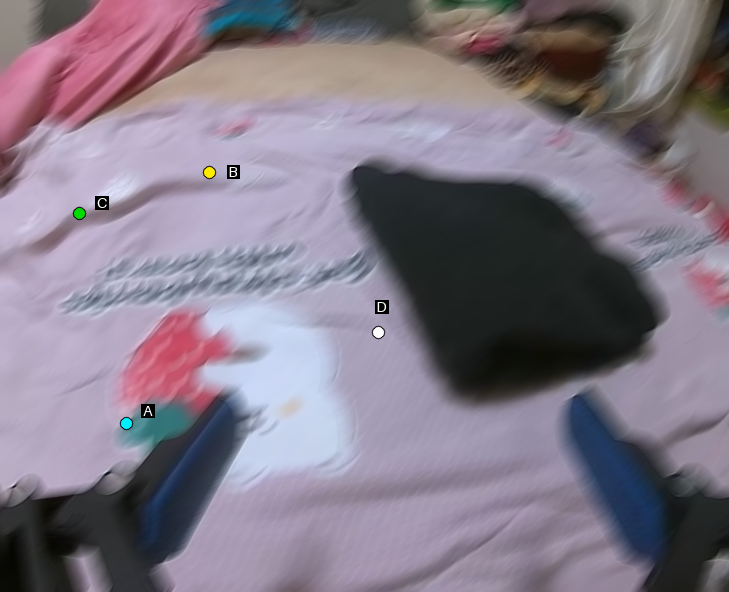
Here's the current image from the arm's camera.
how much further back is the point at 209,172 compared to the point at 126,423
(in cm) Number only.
21.2
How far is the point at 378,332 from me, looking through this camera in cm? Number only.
28.3
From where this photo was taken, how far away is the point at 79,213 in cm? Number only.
31.8
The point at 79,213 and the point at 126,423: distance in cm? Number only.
23.7
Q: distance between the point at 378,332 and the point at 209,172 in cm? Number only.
28.8
